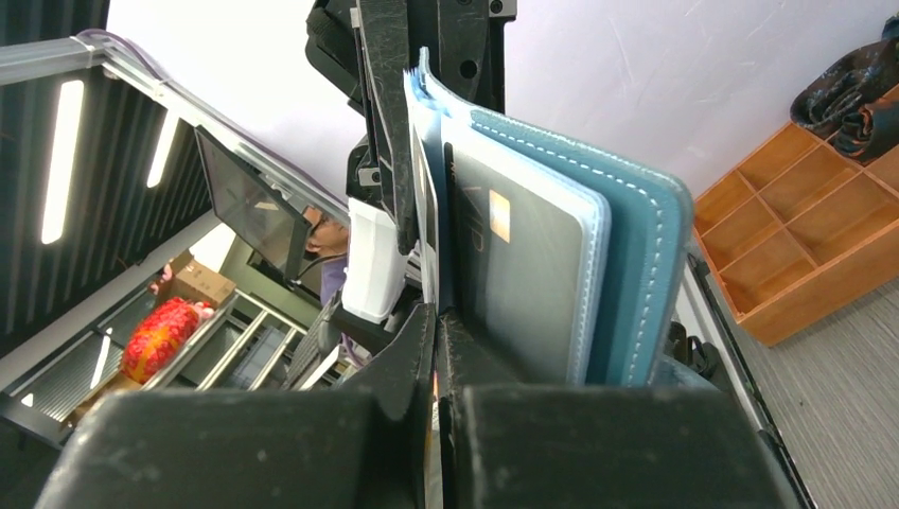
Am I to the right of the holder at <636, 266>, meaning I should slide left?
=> No
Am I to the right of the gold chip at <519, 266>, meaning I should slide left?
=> No
